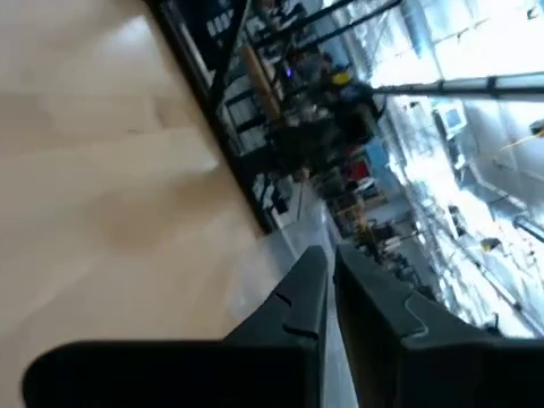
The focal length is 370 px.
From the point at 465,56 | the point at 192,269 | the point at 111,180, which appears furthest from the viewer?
the point at 465,56

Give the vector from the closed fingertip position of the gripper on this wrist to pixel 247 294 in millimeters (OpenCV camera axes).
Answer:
(-50, 111, 423)

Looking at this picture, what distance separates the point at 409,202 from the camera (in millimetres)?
4864

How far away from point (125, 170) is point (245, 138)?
1.261ft

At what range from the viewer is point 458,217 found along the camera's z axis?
4.73 metres

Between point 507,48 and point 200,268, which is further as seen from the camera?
point 507,48

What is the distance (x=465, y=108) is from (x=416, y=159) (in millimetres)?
869

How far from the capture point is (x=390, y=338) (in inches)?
2.50

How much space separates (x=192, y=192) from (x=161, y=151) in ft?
0.22

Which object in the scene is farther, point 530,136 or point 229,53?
point 530,136

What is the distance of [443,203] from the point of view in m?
4.77

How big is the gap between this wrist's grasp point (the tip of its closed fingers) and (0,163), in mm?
235

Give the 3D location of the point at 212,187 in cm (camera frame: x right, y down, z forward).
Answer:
(-9.2, -2.6, 58.1)

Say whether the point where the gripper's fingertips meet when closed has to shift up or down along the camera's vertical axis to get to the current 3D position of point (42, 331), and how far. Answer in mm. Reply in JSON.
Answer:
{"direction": "down", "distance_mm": 57}

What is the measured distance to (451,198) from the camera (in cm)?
474.9

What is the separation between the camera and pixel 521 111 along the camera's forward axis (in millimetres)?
3540

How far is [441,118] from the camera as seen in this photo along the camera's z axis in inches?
186.38

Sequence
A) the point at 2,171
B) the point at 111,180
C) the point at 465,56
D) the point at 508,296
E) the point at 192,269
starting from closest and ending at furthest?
the point at 2,171
the point at 111,180
the point at 192,269
the point at 465,56
the point at 508,296

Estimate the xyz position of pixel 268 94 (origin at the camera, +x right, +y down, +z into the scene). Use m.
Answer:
(-0.018, -0.571, 1.924)

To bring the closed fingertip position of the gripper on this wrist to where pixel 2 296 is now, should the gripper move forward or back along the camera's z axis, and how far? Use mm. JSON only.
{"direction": "forward", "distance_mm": 100}

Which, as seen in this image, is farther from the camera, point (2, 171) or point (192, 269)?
point (192, 269)

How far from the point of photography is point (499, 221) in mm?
4460

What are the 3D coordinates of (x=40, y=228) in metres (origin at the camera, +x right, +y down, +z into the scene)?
(-0.153, 0.016, 0.250)

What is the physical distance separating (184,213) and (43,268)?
0.718 feet

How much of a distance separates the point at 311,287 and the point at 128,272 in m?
0.27

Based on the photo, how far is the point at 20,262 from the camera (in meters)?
0.23

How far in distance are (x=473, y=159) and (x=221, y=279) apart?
5.04 metres
